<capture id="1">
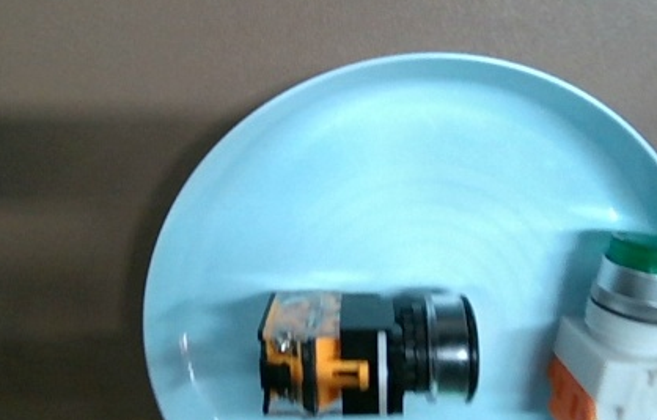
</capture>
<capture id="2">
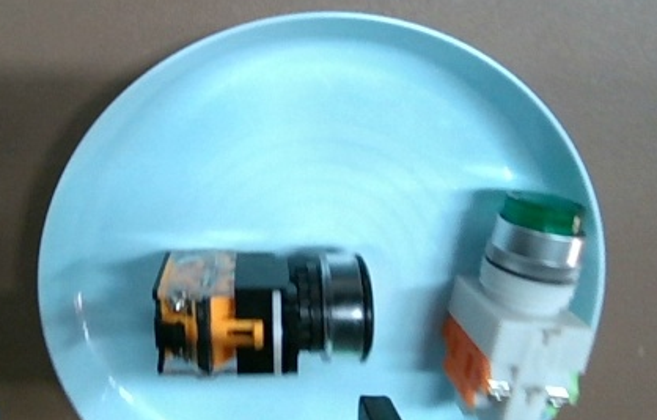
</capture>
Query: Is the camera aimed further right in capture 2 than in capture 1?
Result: Yes
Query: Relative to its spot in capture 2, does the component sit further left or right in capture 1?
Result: Right
